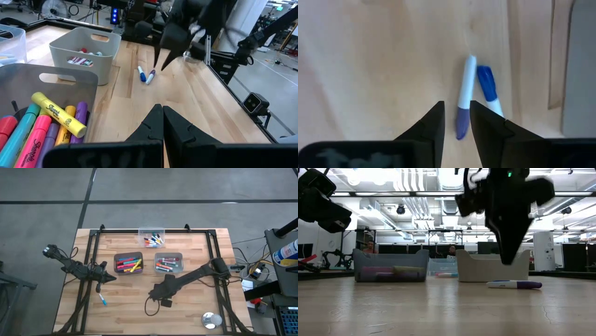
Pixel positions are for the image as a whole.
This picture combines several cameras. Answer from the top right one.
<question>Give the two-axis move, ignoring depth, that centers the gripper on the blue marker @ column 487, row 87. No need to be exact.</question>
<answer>Translate 3 cm right and 0 cm up.</answer>
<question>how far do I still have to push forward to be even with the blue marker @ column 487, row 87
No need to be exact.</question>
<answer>4 cm along the approach axis.</answer>
